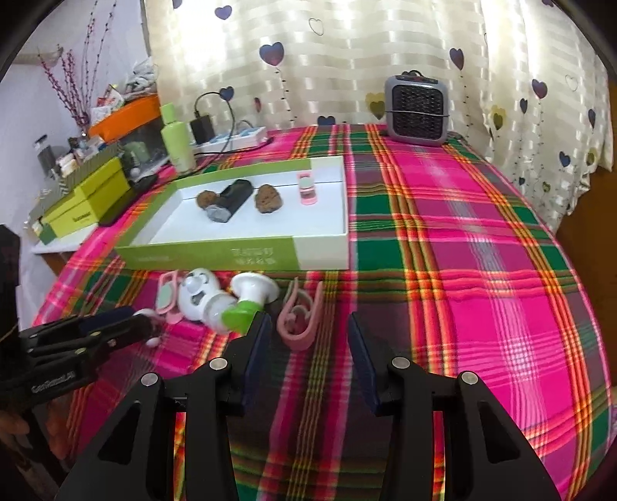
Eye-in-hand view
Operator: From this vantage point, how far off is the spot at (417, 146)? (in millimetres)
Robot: roughly 368 millimetres
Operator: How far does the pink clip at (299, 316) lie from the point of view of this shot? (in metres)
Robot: roughly 0.146 metres
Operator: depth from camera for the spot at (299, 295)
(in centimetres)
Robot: roughly 15.5 centimetres
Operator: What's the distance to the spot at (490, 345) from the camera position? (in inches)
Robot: roughly 4.5 inches
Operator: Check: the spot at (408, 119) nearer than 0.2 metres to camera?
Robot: no
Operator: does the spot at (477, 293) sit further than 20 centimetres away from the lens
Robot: no
